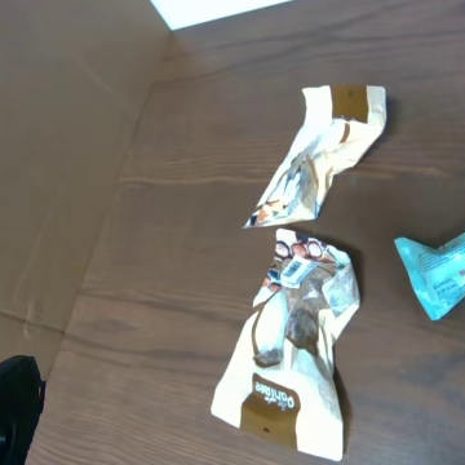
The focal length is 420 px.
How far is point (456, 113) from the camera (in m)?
0.49
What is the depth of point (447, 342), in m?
0.40
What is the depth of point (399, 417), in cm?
39.1
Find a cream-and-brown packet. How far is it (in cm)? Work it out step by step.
Pixel: (275, 398)
Edge pixels: (272, 439), (341, 251)
Size in the image = sqrt((341 - 272)^2 + (439 - 251)^2) = 200 px
Real size ≈ 20.1 cm
Distance = focal length * real size / size in the image = 420 * 20.1 / 200 = 42.2 cm
